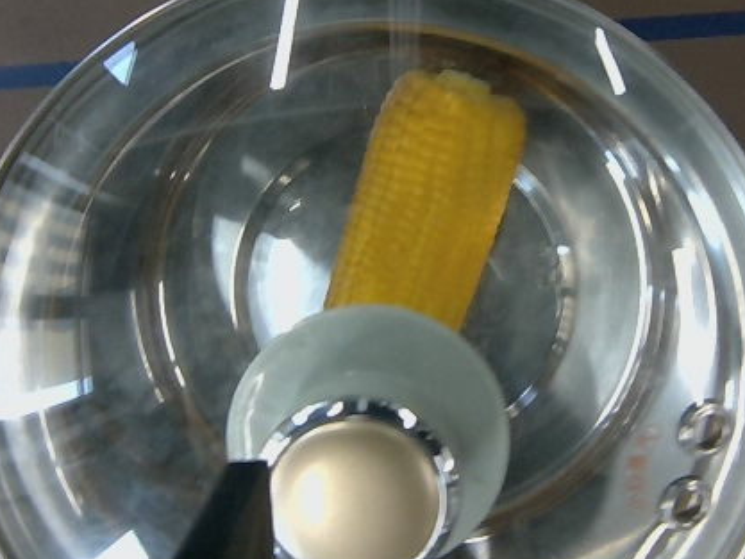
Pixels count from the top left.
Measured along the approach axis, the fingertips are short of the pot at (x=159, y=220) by 12.5 centimetres.
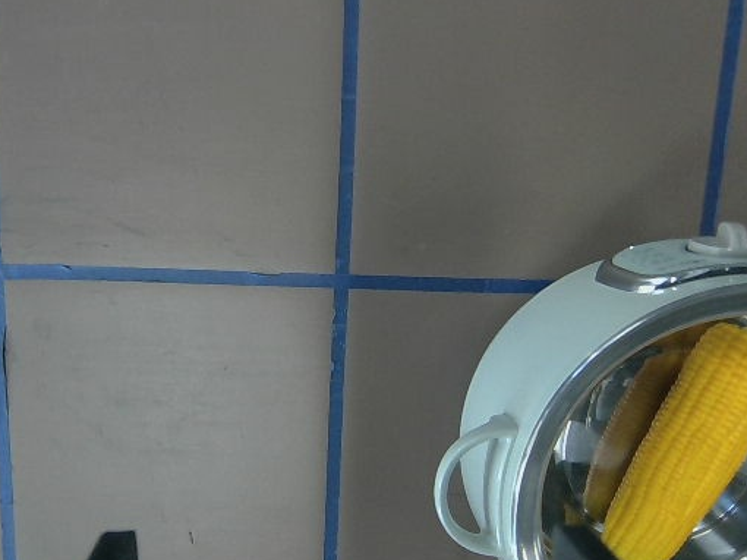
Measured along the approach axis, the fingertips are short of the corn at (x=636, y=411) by 26.2 centimetres.
